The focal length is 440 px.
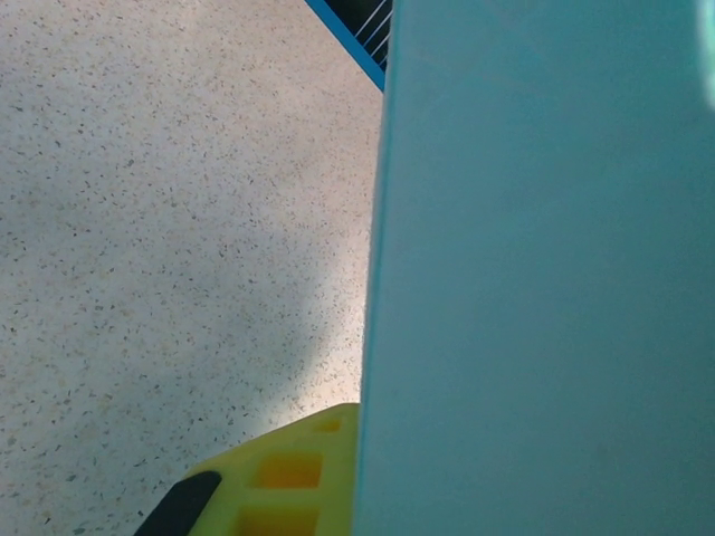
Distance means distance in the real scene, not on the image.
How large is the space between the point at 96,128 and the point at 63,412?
0.21 m

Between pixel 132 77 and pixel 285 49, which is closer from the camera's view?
pixel 132 77

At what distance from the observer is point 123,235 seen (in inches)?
12.01

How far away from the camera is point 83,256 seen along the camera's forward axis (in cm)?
28.2

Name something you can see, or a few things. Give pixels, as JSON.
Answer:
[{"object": "paper box", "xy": [536, 279]}]

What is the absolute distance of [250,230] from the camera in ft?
1.23

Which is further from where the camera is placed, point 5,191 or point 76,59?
point 76,59

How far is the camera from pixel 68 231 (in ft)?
0.93

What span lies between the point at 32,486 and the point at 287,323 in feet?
0.62

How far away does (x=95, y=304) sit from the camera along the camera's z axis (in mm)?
275

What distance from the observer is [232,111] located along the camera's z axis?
42.4cm

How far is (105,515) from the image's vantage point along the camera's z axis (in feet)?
0.77

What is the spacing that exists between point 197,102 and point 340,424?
39.6cm

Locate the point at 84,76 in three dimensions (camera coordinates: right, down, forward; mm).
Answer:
(-215, -150, 338)

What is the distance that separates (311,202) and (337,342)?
0.14 metres

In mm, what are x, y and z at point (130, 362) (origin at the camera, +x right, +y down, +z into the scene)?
(-144, 60, 273)

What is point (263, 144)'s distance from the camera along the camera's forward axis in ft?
1.41

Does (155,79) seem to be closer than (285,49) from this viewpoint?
Yes
